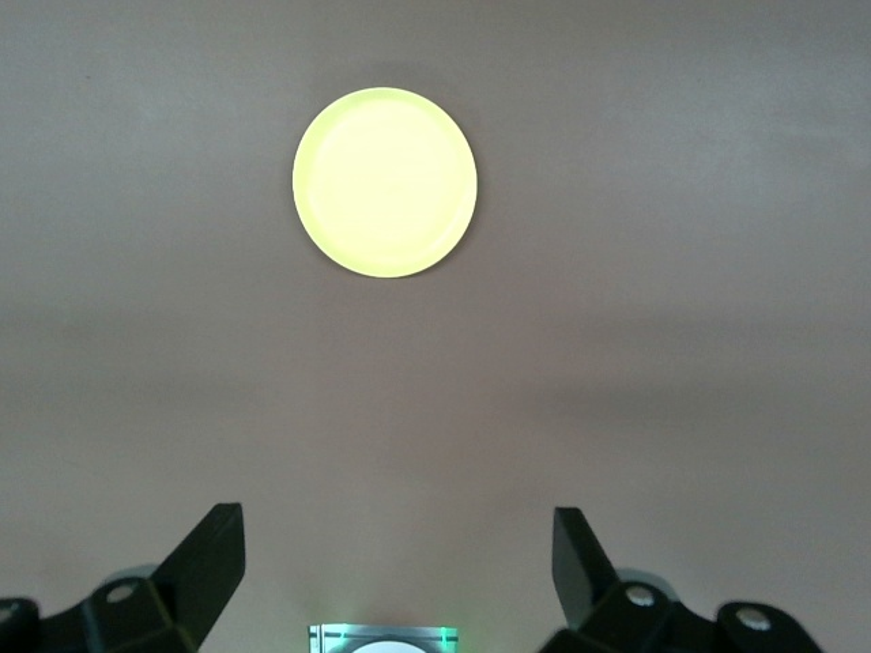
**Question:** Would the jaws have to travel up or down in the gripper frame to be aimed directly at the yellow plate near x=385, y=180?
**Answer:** Go up.

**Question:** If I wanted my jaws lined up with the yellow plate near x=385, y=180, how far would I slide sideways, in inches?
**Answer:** 1.6 in to the left, roughly.

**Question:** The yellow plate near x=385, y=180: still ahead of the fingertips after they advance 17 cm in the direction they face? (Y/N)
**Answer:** Y

